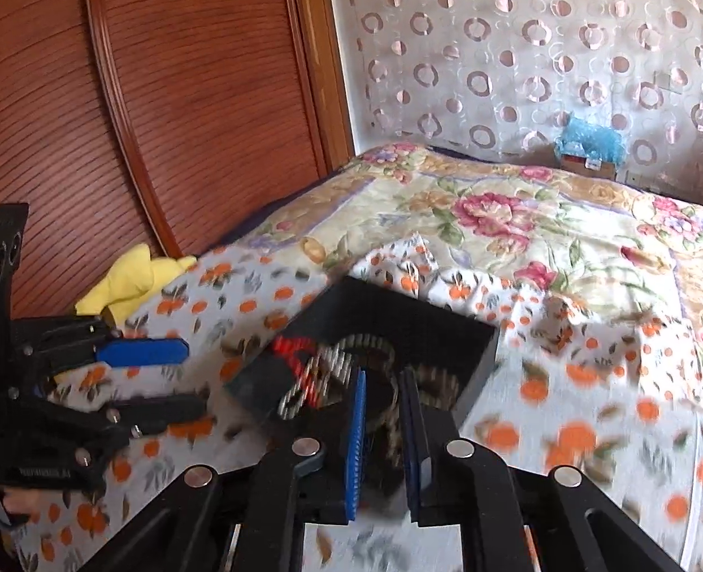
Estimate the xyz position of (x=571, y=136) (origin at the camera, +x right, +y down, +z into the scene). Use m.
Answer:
(1.133, -0.801, 1.443)

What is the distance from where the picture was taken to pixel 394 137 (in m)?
2.109

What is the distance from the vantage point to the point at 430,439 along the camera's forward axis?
0.273ft

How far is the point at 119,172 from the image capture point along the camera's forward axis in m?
0.732

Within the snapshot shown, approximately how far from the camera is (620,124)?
1255 mm

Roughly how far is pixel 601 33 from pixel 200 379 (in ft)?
6.637

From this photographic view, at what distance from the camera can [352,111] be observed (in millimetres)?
2145

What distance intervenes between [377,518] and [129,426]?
0.147 meters

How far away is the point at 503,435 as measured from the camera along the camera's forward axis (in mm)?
197

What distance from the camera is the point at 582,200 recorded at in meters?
0.928

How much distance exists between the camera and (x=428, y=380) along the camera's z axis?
0.749 ft

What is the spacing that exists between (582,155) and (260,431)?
181.8cm

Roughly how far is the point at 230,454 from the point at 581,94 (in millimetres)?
2008

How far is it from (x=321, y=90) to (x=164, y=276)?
952 mm

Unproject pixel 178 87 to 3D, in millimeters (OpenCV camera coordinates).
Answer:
(-488, -543, 760)

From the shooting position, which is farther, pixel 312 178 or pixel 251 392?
pixel 312 178

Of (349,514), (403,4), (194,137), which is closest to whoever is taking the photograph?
(349,514)

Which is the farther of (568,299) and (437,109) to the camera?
(437,109)

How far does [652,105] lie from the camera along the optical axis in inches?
41.94

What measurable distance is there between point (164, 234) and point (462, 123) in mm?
1695

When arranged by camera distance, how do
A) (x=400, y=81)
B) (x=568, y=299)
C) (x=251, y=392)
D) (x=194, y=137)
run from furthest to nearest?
(x=400, y=81) > (x=194, y=137) > (x=568, y=299) > (x=251, y=392)

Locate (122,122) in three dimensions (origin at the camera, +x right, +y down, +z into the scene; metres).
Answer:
(-0.580, -0.406, 0.661)

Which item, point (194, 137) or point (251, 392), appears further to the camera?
point (194, 137)
